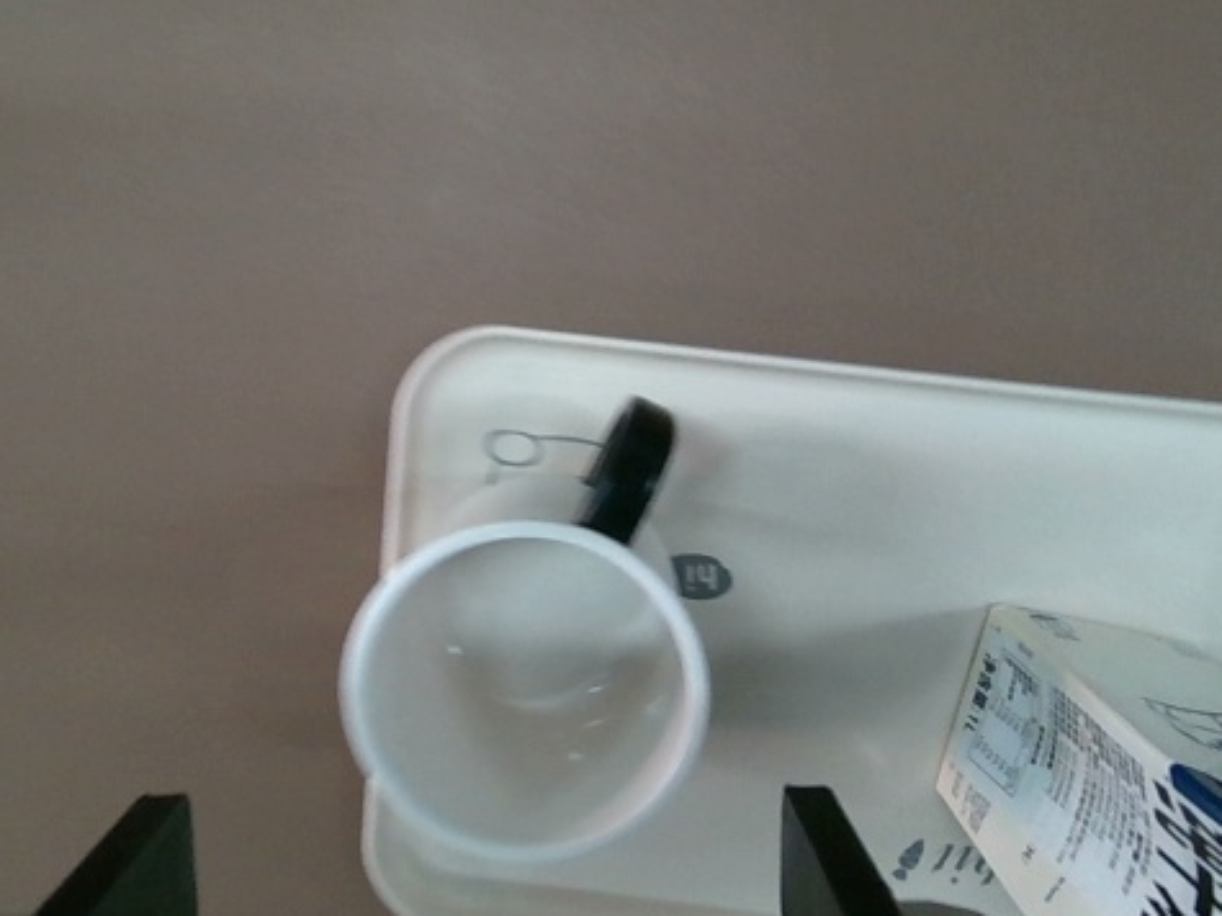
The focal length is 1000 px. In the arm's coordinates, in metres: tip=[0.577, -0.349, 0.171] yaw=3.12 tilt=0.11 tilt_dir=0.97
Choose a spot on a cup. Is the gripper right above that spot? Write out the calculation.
Cup: at (523, 688)
Spot straight below the gripper: (557, 524)
Offset right in the picture ≈ -0.013 m
Offset up in the picture ≈ -0.059 m
Picture right, in the arm's axes = (cos(yaw), sin(yaw)) = (cos(3.12), sin(3.12)) = (-1.000, 0.022)
Picture up, in the arm's axes = (-sin(yaw), cos(yaw)) = (-0.022, -1.000)
Move = offset right × picture right + offset up × picture up = -0.013 × (-1.000, 0.022) + (-0.059) × (-0.022, -1.000) = (0.014, 0.059) m
Target = tip + move = (0.577, -0.349) + (0.014, 0.059) = (0.591, -0.290) m
Length of the move = √(0.014² + 0.059²) = 0.061 m
Lined up (within 0.02 m)? 0.061 ≥ 0.02, so no
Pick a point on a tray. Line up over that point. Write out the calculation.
Tray: at (847, 513)
Spot straight below the gripper: (557, 524)
Offset right in the picture ≈ 0.098 m
Offset up in the picture ≈ 0.003 m
Picture right, in the arm's axes = (cos(yaw), sin(yaw)) = (cos(3.12), sin(3.12)) = (-1.000, 0.022)
Picture up, in the arm's axes = (-sin(yaw), cos(yaw)) = (-0.022, -1.000)
Move = offset right × picture right + offset up × picture up = 0.098 × (-1.000, 0.022) + 0.003 × (-0.022, -1.000) = (-0.098, -0.001) m
Target = tip + move = (0.577, -0.349) + (-0.098, -0.001) = (0.479, -0.350) m
Length of the move = √((-0.098)² + (-0.001)²) = 0.098 m
Lined up to begin with (within 0.02 m)? 0.098 ≥ 0.02, so no
